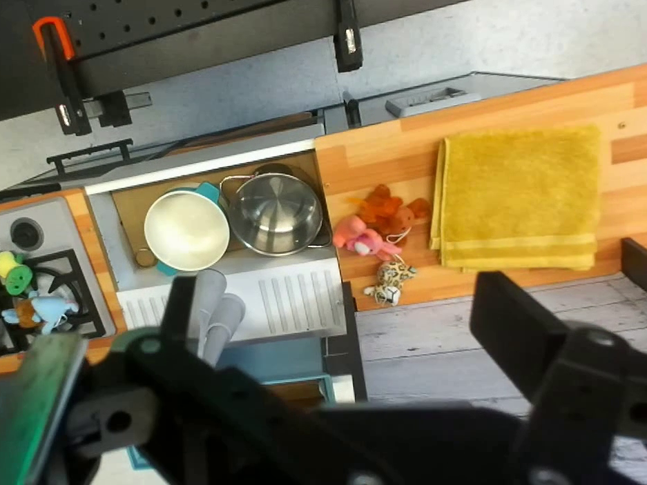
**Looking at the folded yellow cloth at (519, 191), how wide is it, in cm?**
19.0 cm.

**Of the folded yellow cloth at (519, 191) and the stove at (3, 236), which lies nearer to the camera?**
The folded yellow cloth.

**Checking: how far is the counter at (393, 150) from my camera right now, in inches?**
24.6 in.

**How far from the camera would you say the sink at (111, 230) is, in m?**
0.751 m.

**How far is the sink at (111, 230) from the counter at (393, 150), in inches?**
16.3 in.

